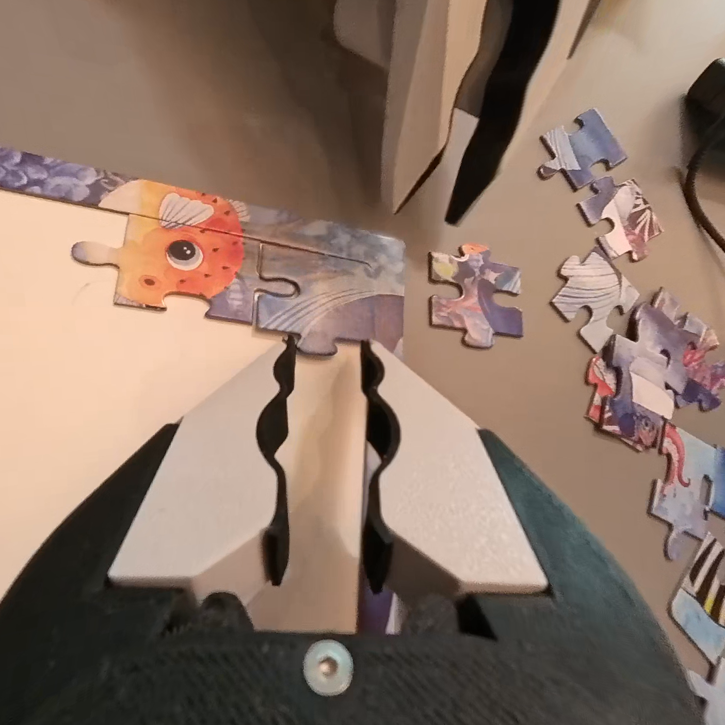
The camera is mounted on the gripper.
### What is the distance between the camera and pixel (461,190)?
About 0.171m.

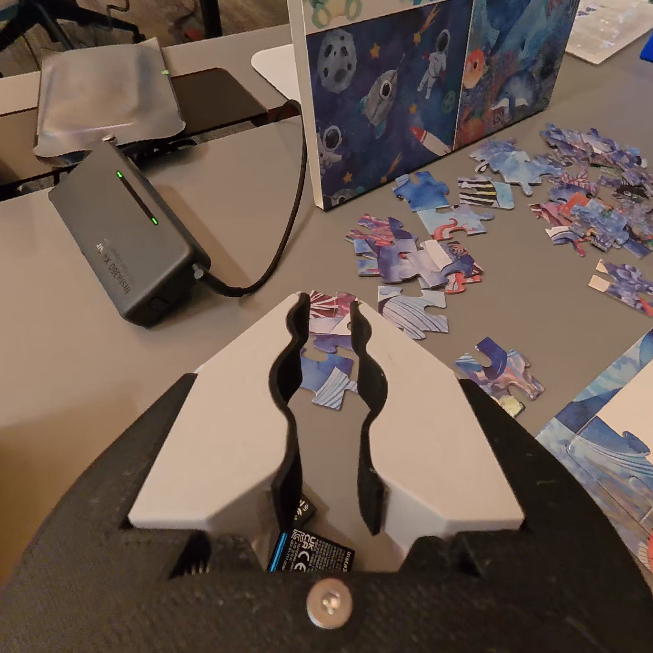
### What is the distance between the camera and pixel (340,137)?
About 0.276m.

